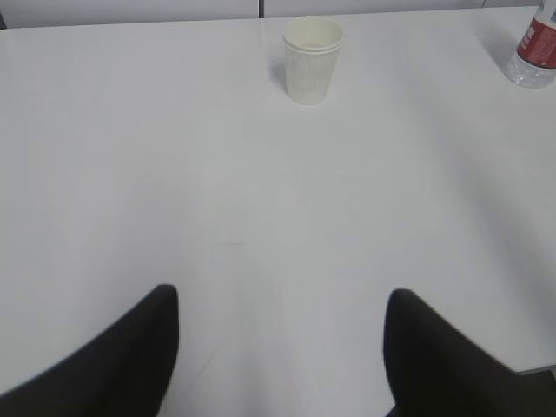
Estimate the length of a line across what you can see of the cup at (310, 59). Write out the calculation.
Physical size ≈ 5.3 cm
Edge pixels: (286, 52), (333, 66)
Apparent size = √((333 - 286)² + (66 - 52)²) = 49 px
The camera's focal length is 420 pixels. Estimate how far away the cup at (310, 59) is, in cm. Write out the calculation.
Depth = focal length × physical size / apparent size = 420 × 5.3 / 49 = 45.4 cm
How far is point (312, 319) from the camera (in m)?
0.32
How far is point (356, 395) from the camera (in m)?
0.29
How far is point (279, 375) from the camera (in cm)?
29.6
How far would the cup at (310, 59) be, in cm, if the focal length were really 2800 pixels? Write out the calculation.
Depth = focal length × physical size / apparent size = 2800 × 5.3 / 49 = 302.9 cm
